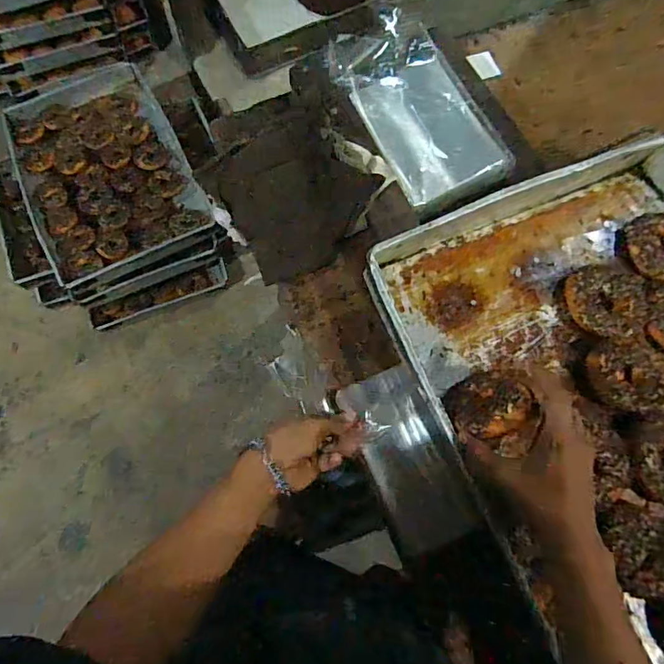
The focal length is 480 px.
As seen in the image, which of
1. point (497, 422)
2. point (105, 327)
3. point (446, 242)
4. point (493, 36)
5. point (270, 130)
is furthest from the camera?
point (105, 327)

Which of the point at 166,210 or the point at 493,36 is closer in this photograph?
the point at 493,36

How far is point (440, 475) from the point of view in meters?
0.58

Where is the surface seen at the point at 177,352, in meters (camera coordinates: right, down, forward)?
(-0.474, 0.057, 1.434)

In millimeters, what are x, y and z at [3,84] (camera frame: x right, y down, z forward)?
(-1073, -806, 1429)

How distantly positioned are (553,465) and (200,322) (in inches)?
47.16

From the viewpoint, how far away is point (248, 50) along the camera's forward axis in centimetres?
143.9

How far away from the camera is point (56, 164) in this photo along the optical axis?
1.24 m

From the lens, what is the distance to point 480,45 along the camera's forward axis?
0.72 m

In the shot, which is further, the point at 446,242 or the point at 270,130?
the point at 270,130

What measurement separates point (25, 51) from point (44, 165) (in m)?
0.44

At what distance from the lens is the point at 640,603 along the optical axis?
50.6 cm

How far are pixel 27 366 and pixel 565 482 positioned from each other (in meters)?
1.38

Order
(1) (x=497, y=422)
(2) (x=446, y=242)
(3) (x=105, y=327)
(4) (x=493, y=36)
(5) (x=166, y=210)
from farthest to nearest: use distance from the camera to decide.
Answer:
(3) (x=105, y=327) > (5) (x=166, y=210) > (4) (x=493, y=36) > (2) (x=446, y=242) > (1) (x=497, y=422)

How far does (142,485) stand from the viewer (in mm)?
1351

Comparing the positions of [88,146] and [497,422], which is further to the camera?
[88,146]

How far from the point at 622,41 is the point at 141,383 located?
134.3 centimetres

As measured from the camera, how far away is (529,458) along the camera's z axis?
43.1cm

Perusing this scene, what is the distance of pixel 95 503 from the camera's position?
4.301 feet

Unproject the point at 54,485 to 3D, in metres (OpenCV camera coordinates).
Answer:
(-0.753, 0.408, 1.278)

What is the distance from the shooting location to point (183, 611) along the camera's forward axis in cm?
40.4

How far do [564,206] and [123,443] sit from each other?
1261 mm

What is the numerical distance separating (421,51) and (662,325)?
0.45 m
